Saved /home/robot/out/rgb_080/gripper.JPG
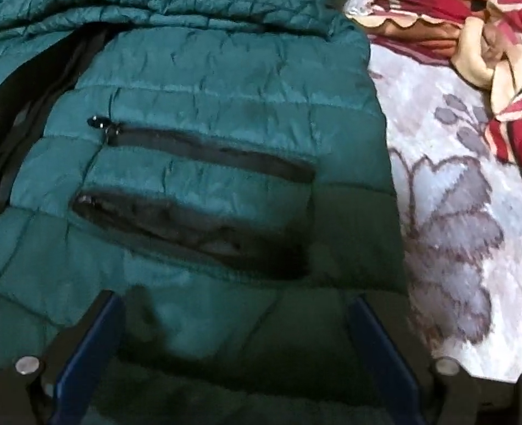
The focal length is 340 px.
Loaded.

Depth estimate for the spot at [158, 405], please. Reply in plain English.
Somewhere near 4.1 inches.

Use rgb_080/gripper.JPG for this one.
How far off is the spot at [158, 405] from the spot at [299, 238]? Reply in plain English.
Somewhere around 3.5 inches.

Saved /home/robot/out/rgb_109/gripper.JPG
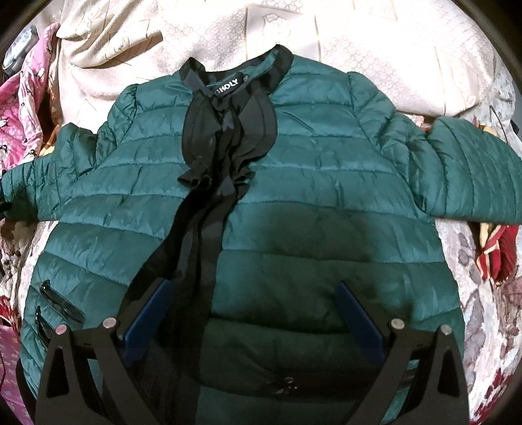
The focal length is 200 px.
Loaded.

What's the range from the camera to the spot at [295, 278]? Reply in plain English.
4.6 inches or so.

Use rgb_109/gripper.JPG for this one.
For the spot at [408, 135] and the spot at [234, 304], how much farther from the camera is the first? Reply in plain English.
2.5 inches.

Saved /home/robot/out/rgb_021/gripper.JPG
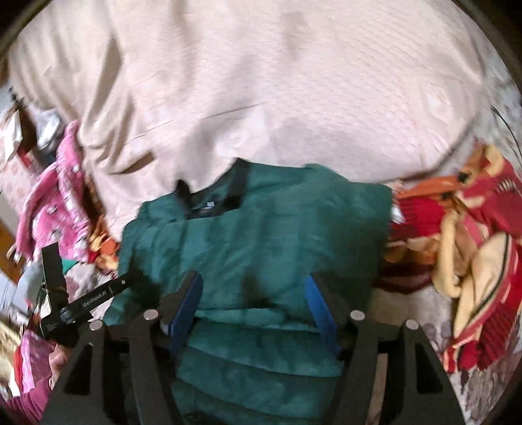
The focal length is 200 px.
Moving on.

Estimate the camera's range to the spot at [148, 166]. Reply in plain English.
I'd estimate 18.2 inches.

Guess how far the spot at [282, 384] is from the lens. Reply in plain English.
The spot at [282, 384] sits about 5.7 inches away.

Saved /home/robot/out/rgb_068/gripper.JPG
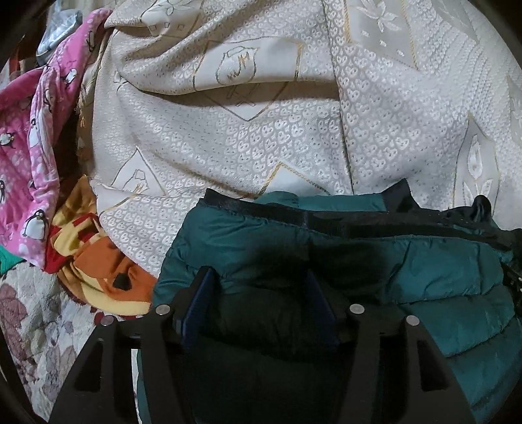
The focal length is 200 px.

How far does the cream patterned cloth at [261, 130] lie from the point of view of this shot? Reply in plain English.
About 7.3 inches from the camera.

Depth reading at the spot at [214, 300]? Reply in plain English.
That's 4.2 inches.

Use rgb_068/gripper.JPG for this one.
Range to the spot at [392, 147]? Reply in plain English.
5.6 inches or so.

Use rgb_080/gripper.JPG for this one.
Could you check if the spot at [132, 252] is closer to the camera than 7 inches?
yes

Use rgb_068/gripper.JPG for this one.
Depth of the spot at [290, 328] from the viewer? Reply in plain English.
Maybe 3.6 inches.

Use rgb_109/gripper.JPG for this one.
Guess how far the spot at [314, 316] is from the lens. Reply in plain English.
Maybe 4.0 inches.

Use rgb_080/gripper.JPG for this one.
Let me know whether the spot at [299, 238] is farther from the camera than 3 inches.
yes

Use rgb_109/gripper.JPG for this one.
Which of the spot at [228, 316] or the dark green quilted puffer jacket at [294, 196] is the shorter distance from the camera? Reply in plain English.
the spot at [228, 316]

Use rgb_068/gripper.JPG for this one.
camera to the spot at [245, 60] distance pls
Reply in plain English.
Close to 6.4 inches.

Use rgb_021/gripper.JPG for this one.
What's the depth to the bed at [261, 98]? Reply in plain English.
I'd say 10.9 inches.

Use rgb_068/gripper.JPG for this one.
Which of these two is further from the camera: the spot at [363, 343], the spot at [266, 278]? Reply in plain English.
The spot at [266, 278], it's more distant.

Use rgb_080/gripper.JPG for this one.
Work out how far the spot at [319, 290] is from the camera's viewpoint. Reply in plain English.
I'd estimate 5.0 inches.

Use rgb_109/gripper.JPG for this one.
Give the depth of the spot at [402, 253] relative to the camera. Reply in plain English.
Its depth is about 4.6 inches.

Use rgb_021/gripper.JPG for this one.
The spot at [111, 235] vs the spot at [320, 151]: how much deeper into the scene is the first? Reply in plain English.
The gap is 9.3 inches.

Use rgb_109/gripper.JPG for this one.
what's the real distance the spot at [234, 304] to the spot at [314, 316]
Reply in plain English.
roughly 1.9 inches

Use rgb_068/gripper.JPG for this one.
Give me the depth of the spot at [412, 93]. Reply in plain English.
About 4.5 inches from the camera.

